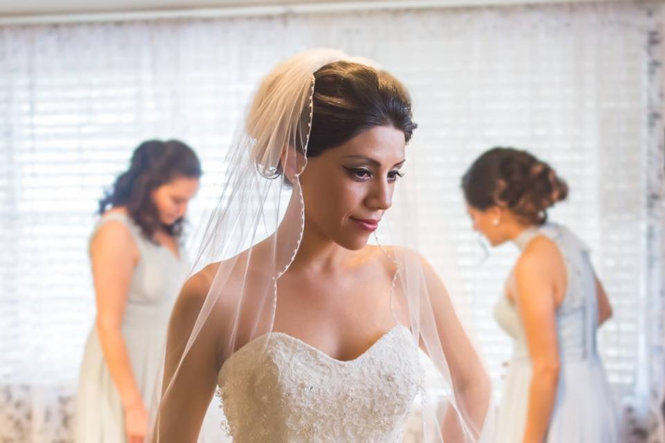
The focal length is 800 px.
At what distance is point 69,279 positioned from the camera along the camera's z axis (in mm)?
4375

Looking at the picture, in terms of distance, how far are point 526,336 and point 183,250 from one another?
155 cm

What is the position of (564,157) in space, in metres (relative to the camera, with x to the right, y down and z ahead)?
(1.18, -0.32, 4.07)

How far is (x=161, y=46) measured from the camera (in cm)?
430

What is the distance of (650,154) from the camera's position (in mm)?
3998

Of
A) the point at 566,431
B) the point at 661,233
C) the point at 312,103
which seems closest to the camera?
the point at 312,103

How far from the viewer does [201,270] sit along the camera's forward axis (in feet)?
5.31

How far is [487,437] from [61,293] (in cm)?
319

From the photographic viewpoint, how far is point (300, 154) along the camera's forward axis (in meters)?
1.53

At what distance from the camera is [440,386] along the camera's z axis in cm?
177

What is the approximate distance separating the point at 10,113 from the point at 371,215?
3528mm

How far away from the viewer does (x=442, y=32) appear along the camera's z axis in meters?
4.13

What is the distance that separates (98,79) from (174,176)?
3.81ft

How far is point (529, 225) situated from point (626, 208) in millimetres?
1079

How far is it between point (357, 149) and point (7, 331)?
3.50 metres

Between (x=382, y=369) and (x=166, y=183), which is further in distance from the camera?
(x=166, y=183)

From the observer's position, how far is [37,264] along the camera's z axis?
4383 millimetres

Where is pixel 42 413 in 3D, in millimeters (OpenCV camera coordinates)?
(-1544, 1024, 4270)

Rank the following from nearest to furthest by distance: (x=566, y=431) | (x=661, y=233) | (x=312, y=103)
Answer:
(x=312, y=103) < (x=566, y=431) < (x=661, y=233)

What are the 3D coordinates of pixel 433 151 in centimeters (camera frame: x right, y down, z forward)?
(52, -36, 411)

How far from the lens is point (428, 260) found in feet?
5.99

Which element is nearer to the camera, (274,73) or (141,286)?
(274,73)

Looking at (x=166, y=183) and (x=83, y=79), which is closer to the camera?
(x=166, y=183)
